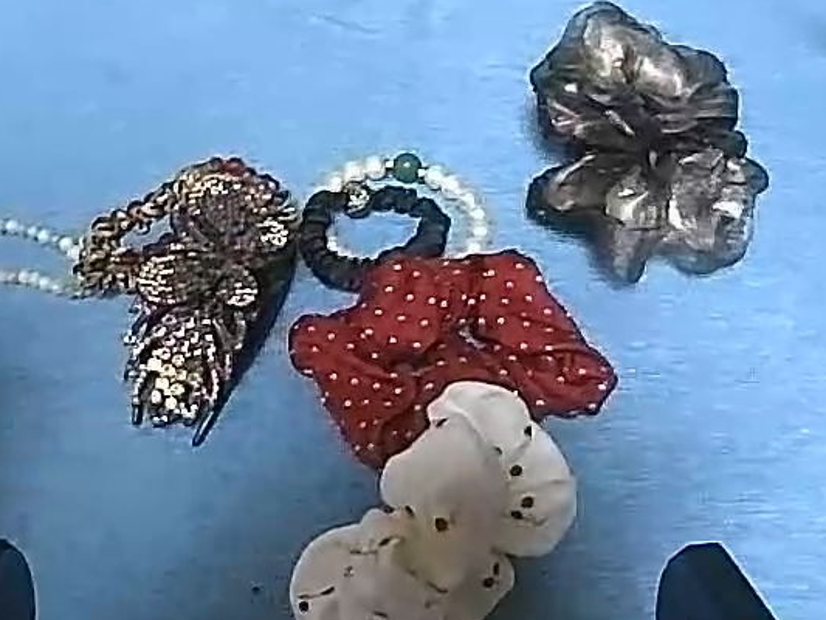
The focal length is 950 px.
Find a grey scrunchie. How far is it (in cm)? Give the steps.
Location: (651, 143)
Opposite edges: (530, 98), (756, 215)
Size in the image = √((756 − 530)² + (215 − 98)²) = 254 px
Real size ≈ 10.0 cm
Distance = focal length × real size / size in the image = 950 × 10.0 / 254 = 37.4 cm
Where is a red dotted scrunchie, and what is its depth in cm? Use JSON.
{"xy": [453, 347], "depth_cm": 30.8}
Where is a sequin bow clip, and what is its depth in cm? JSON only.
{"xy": [197, 282], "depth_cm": 30.6}
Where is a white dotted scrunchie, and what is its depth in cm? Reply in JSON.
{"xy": [436, 538], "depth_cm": 22.5}
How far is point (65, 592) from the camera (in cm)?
28.5
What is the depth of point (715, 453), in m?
0.305
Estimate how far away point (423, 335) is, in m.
0.305
